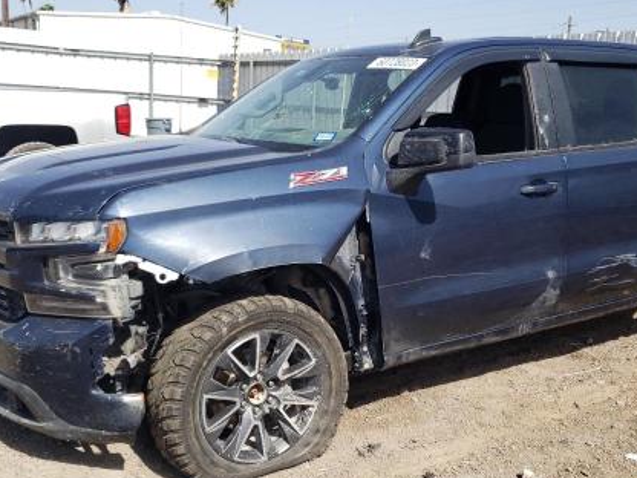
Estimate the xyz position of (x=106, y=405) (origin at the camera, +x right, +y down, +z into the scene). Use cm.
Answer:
(-85, 67, 320)

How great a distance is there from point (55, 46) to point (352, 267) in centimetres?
1525

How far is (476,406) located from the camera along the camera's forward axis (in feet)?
14.1

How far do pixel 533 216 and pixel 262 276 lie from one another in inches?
60.4

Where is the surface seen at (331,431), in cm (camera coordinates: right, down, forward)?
(6, 90, 365)

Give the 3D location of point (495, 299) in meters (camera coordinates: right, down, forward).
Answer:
(0.92, 0.32, 4.07)

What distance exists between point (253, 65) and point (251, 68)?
9 cm

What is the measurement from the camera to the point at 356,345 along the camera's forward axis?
3.78 m

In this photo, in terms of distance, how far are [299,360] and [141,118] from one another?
13636 millimetres

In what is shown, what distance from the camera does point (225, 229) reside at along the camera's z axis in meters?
3.25

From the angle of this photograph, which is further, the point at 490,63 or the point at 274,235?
the point at 490,63

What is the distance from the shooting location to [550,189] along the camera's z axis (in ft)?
13.6

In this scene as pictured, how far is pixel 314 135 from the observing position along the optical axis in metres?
3.91

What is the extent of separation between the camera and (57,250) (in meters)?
3.14

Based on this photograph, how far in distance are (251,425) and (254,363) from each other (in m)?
0.27

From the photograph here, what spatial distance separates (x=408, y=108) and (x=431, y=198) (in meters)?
0.46

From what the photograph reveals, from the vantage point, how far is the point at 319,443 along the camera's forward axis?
3.62 m

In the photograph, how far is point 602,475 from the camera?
3.55m

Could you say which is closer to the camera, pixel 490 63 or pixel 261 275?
pixel 261 275

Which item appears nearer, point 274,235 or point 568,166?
point 274,235

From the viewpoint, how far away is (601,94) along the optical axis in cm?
461
